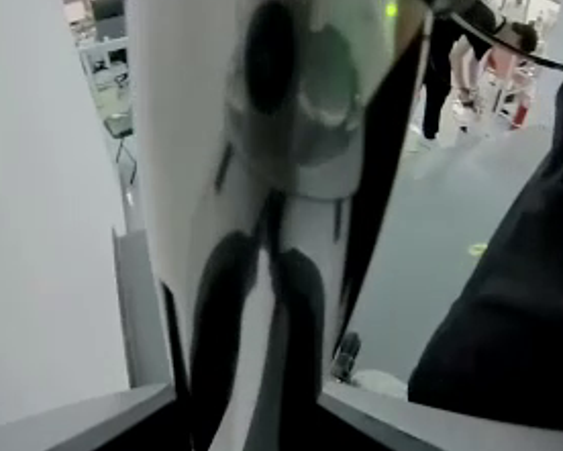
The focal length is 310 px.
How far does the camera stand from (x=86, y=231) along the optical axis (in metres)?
0.87

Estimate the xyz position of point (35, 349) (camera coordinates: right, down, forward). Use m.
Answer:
(-0.372, 0.195, 0.364)

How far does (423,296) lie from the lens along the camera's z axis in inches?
47.67

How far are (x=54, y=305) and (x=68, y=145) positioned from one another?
26.68 inches

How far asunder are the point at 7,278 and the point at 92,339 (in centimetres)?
35.0

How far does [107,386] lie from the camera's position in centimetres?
60.5

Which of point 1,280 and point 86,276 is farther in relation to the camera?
point 86,276

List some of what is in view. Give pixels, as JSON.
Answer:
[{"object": "pale vacuum wand", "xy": [284, 94]}]

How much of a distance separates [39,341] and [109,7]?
3499mm

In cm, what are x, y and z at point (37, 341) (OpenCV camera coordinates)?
(-37.9, 18.7, 37.8)

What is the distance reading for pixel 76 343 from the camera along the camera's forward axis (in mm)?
527

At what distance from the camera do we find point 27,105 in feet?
1.87

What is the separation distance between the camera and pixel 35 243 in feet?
1.57

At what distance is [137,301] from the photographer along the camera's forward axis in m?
1.05

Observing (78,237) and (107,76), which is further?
(107,76)

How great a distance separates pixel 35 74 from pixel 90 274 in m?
0.62

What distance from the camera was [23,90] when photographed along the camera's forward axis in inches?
22.06
